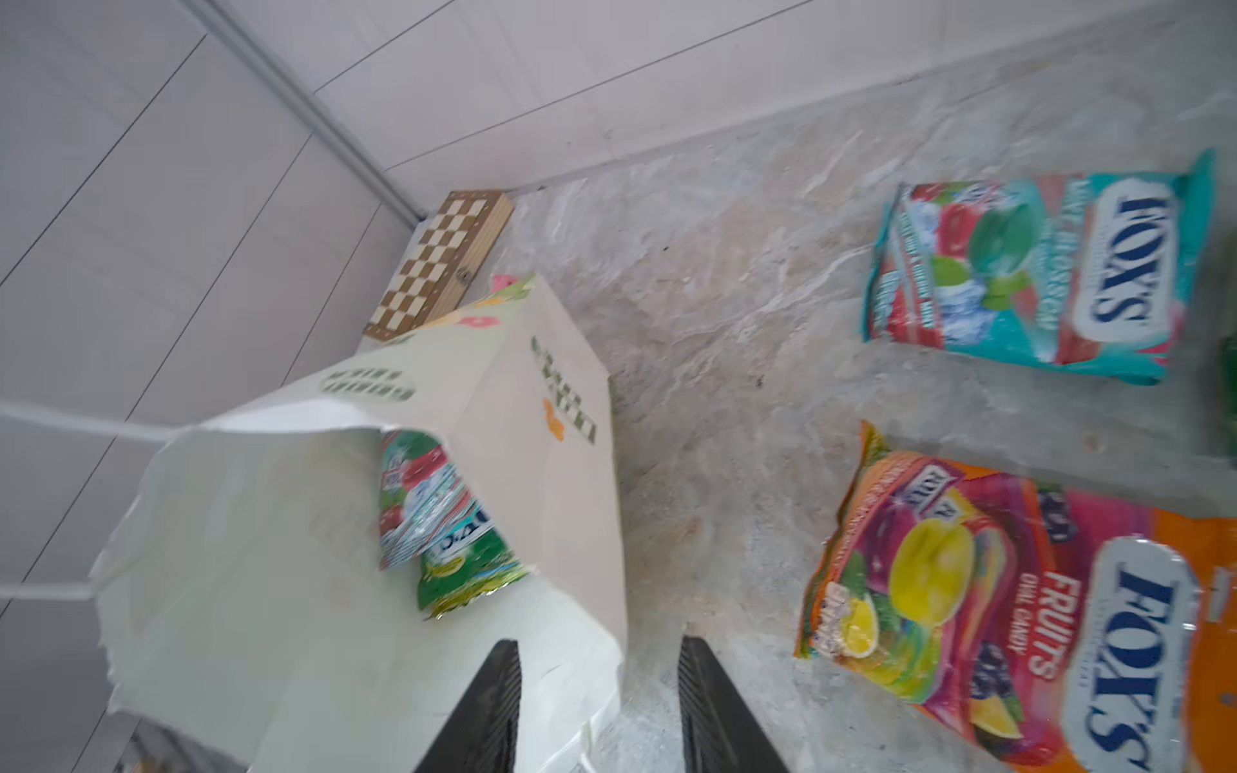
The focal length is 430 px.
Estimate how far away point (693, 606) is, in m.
0.293
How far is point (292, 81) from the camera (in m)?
0.601
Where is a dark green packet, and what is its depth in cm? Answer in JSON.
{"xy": [470, 565], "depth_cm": 32.7}
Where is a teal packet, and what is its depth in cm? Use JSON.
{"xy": [1041, 272], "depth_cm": 25.0}
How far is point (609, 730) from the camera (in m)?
0.288
